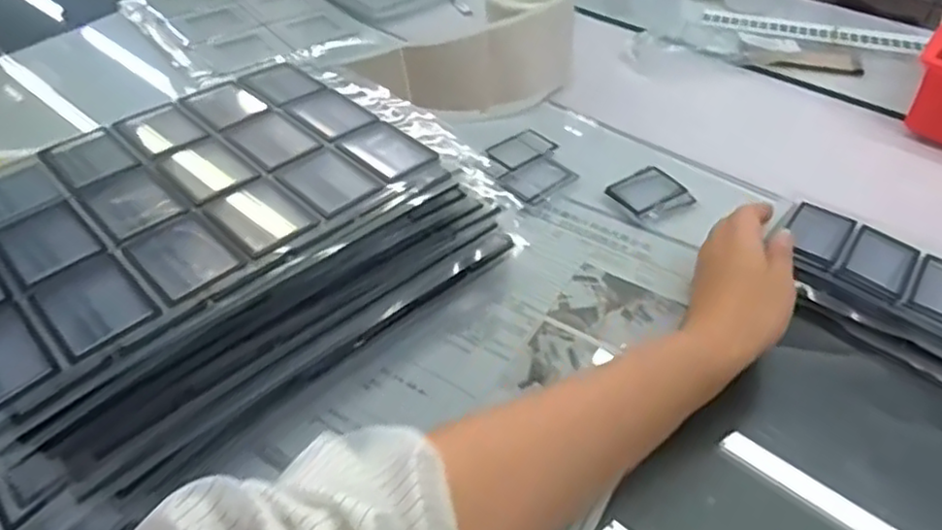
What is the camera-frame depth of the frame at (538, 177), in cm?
59.5
